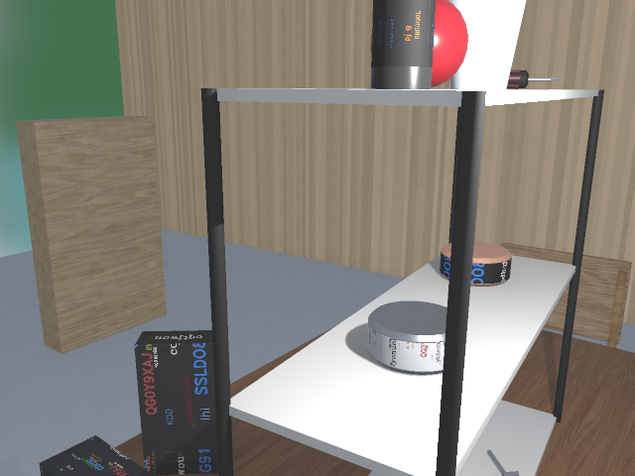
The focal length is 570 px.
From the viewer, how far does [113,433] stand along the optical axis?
7.726ft

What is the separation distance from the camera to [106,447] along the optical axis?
0.639 m

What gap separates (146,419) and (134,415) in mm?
1987

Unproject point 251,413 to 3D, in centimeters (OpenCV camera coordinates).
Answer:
(-4.8, 12.7, 41.2)

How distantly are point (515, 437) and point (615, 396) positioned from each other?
233 mm

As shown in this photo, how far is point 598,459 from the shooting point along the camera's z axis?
2.413 feet

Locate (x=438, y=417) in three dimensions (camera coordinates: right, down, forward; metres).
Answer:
(0.086, 0.129, 0.407)

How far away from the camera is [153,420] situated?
2.233 feet

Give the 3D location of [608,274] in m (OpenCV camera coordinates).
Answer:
(0.963, 0.120, 1.881)

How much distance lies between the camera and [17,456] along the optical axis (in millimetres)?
2207

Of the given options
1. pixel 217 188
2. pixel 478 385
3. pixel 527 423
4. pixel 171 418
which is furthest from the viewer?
pixel 527 423

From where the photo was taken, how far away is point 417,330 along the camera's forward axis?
46.8 centimetres

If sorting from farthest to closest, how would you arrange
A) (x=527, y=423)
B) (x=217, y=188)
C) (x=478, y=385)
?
(x=527, y=423) → (x=478, y=385) → (x=217, y=188)

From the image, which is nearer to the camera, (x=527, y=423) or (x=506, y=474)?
(x=506, y=474)

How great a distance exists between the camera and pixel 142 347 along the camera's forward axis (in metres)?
0.655

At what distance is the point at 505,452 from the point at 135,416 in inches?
82.40

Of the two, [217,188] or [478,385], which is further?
[478,385]

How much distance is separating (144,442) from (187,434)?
0.052 m

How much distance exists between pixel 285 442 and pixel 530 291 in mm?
376

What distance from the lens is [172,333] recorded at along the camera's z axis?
0.684 metres

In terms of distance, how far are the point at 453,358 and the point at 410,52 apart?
0.206 meters

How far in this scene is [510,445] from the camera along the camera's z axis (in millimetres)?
750

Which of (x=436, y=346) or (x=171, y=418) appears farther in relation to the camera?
(x=171, y=418)
